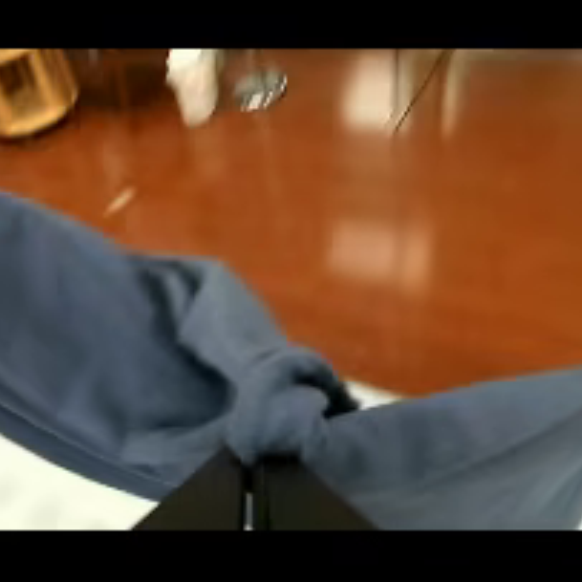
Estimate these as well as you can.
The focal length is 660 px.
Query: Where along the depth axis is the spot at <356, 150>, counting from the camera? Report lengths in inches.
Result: 42.1
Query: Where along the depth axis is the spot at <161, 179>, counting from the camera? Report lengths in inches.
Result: 43.4
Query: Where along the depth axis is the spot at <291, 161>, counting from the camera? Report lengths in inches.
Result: 42.4
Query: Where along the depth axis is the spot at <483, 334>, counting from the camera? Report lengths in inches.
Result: 30.8
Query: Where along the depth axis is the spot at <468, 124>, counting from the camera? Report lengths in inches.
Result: 42.0
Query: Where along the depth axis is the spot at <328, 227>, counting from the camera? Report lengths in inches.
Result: 37.5
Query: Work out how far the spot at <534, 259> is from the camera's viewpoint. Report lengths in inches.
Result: 33.6
